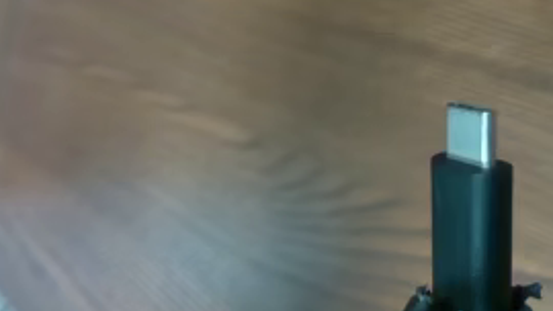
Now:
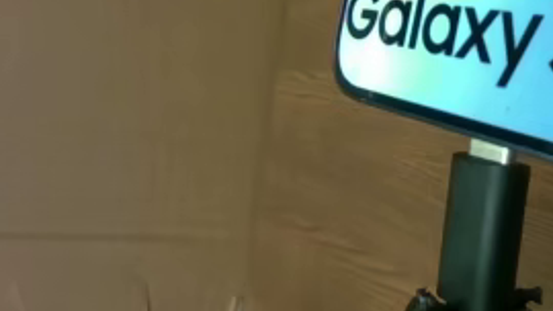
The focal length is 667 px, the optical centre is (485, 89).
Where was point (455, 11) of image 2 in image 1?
moved
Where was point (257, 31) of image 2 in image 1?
out of view
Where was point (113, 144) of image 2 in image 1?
out of view
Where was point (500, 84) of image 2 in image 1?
moved
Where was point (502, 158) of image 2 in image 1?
moved
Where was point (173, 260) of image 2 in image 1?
out of view
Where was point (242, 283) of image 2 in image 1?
out of view
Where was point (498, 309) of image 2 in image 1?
on the gripper
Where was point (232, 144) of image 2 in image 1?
out of view
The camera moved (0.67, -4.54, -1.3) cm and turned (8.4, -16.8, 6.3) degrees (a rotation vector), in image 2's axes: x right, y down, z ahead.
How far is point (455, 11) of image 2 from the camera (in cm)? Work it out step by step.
Match in image 1: it moved, so can't triangulate
Depth: about 10.1 cm
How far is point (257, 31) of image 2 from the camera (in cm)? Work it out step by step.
Match in image 1: out of view, so can't triangulate
Depth: about 85.5 cm
